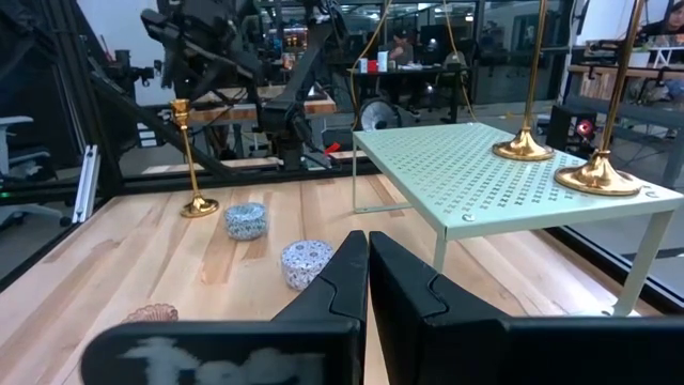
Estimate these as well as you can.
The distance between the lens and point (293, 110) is 682 millimeters.
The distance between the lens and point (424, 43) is 4337 millimeters.
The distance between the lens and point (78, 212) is 605 millimeters.
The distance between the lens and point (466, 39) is 4380 millimeters.
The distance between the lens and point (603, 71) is 3281 millimeters.
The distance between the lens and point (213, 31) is 498 millimeters.
